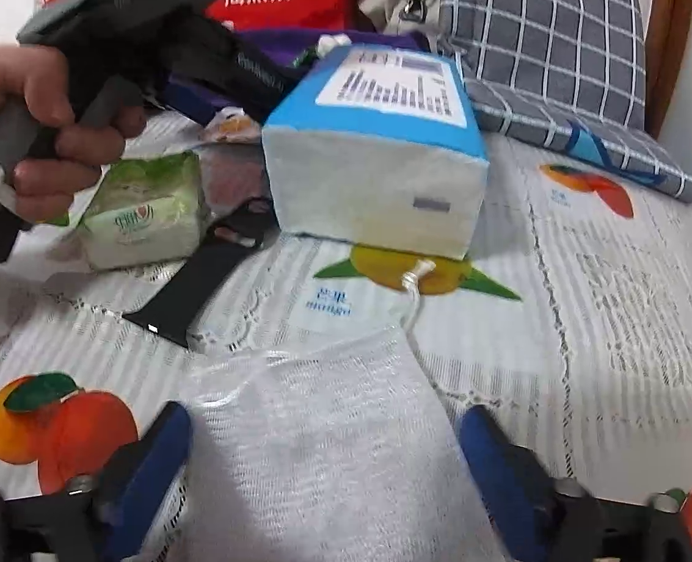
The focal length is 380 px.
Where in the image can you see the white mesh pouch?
(338,478)

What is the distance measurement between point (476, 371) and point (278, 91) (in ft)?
0.531

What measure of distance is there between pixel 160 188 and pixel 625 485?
232 mm

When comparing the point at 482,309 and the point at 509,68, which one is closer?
the point at 482,309

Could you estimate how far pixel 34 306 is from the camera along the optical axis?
0.137 metres

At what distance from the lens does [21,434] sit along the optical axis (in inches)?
3.73

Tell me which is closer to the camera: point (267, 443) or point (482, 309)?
point (267, 443)

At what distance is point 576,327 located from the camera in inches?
5.60

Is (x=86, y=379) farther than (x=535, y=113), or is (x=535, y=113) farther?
(x=535, y=113)

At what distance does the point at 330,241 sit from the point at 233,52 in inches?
3.98

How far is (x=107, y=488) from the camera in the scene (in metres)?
0.059

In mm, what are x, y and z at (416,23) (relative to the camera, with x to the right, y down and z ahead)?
(88, -311, 370)

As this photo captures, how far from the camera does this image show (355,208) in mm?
156

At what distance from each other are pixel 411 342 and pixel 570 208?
0.512ft

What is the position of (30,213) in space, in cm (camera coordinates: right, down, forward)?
(-13.4, -3.2, 11.8)

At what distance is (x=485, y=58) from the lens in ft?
1.080

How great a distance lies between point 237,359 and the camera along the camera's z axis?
0.127 m

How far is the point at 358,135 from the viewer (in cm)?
13.1
